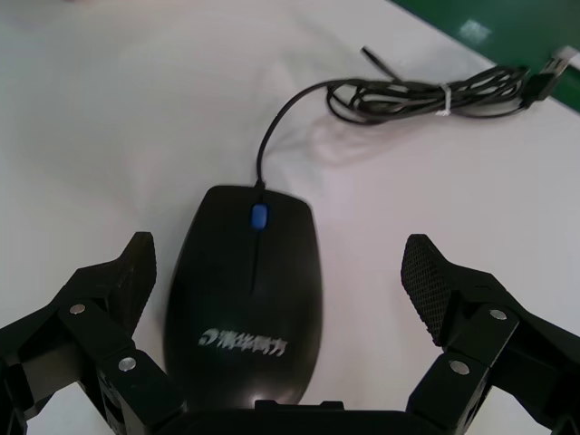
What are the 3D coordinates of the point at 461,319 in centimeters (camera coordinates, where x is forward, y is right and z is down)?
(11.3, 4.7, 2.8)

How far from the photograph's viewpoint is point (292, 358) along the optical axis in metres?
0.15

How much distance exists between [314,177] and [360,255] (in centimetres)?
5.3

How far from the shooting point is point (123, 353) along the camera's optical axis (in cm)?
8.0

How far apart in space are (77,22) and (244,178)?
0.15 metres

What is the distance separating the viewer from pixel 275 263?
0.17 meters

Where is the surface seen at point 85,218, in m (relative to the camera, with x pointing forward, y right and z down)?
(0.186, -0.100, 0.001)

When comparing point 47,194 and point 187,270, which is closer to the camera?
point 187,270

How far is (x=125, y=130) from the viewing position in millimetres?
216

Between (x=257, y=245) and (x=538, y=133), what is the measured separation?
249mm

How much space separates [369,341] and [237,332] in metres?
0.08

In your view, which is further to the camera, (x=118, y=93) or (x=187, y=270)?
(x=118, y=93)

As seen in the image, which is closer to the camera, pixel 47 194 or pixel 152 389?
pixel 152 389

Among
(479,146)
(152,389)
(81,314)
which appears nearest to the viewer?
(152,389)

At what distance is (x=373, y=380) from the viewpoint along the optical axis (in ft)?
0.60

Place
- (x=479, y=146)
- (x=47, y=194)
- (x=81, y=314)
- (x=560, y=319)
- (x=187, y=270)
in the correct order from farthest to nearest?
1. (x=479, y=146)
2. (x=560, y=319)
3. (x=47, y=194)
4. (x=187, y=270)
5. (x=81, y=314)

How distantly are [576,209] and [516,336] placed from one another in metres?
0.22

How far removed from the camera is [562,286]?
0.24 metres

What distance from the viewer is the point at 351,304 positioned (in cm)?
20.0

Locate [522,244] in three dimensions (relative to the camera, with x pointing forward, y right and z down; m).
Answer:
(0.247, 0.139, 0.016)

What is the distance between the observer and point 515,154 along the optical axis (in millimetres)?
287

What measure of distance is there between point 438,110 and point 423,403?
0.23 m

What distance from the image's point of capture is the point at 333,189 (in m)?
0.23
